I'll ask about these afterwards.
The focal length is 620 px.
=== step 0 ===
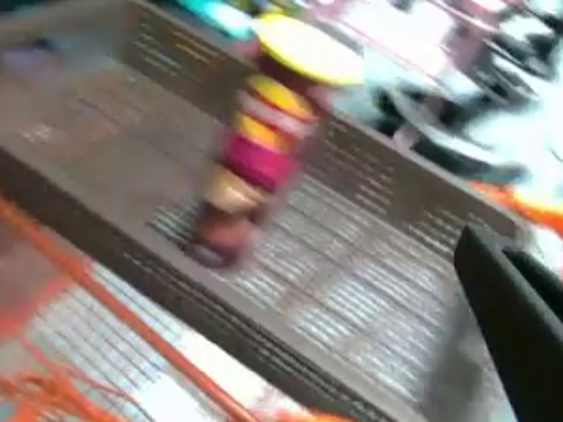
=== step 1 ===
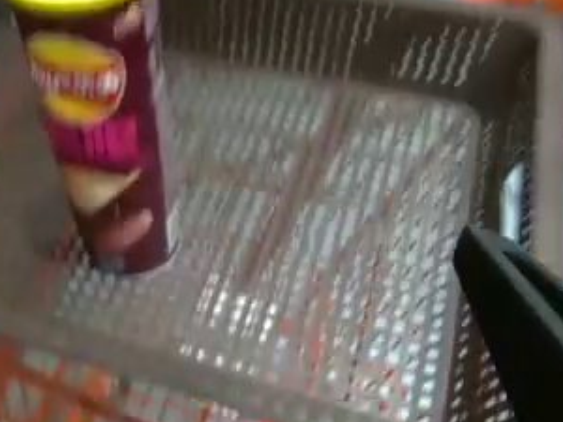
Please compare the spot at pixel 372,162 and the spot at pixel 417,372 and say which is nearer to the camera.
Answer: Going with the spot at pixel 417,372.
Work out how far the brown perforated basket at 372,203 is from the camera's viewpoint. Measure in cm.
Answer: 46.1 centimetres or so.
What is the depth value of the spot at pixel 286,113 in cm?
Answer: The spot at pixel 286,113 sits about 51.3 centimetres away.
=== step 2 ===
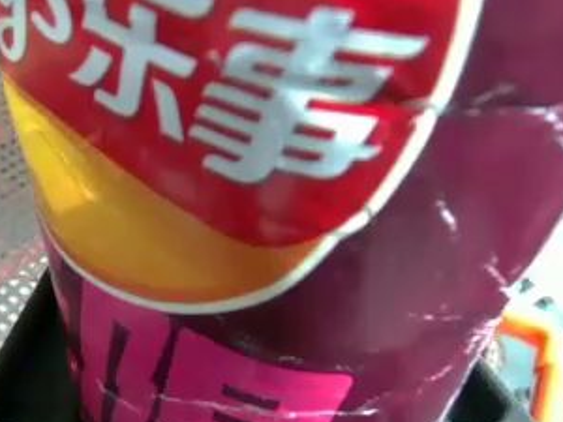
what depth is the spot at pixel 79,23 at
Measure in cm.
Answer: 4.7 centimetres, roughly.
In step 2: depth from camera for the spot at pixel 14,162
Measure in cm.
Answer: Maybe 54.2 centimetres.
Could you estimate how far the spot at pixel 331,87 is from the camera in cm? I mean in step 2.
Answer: Around 4.6 centimetres.
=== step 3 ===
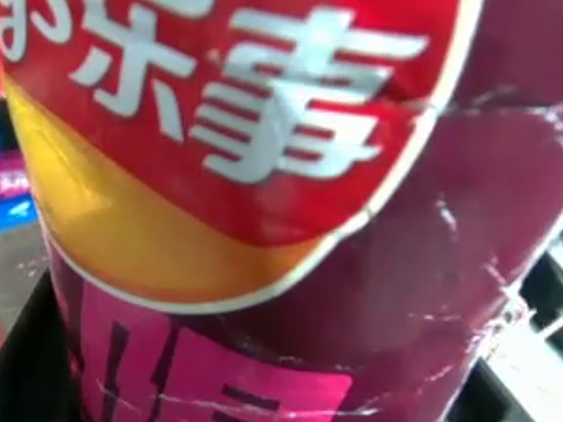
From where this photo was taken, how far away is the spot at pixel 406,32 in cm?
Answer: Depth: 4.4 centimetres.
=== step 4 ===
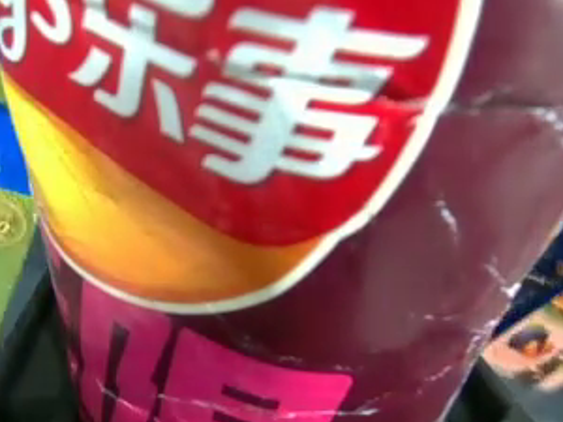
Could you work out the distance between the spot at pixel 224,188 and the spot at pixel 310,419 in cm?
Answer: Looks like 3.0 centimetres.
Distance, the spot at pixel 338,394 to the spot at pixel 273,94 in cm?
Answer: That's roughly 3.4 centimetres.
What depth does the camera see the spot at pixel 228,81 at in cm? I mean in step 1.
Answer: 53.2 centimetres.
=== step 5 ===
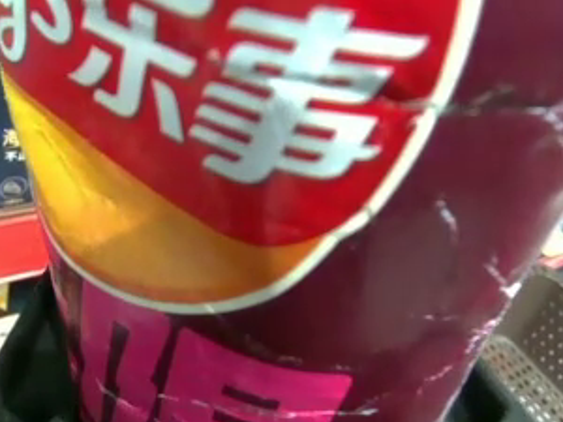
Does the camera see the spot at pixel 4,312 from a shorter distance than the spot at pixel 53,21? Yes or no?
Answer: No
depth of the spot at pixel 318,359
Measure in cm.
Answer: Approximately 6.1 centimetres.
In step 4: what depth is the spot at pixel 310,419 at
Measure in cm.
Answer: About 6.7 centimetres.
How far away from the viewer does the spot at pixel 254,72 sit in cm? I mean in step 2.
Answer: It's roughly 4.6 centimetres from the lens.
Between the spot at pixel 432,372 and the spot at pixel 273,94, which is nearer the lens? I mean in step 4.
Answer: The closer one is the spot at pixel 273,94.
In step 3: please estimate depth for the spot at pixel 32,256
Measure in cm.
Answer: I'd say 41.0 centimetres.
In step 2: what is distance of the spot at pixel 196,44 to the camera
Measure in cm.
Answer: 4.5 centimetres or so.
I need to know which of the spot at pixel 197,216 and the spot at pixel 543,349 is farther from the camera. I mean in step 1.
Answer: The spot at pixel 197,216 sits farther back.
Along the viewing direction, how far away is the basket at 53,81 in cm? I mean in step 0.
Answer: 66.2 centimetres from the camera.
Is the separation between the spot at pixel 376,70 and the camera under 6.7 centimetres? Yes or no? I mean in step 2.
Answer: Yes
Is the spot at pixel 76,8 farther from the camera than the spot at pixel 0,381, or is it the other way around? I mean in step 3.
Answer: The spot at pixel 0,381 is the more distant one.
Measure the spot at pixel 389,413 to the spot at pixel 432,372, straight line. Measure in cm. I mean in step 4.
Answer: approx 0.7 centimetres
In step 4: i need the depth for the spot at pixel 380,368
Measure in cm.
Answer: I'd estimate 6.4 centimetres.
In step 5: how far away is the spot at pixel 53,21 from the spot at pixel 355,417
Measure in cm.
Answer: Best guess: 5.0 centimetres.
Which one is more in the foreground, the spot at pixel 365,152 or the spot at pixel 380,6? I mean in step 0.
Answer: The spot at pixel 365,152 sits closer.
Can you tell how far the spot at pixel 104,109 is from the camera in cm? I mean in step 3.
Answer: 5.0 centimetres.
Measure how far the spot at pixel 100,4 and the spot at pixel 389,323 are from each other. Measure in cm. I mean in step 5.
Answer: Around 3.7 centimetres.
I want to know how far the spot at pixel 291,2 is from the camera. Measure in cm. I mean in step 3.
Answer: About 4.3 centimetres.
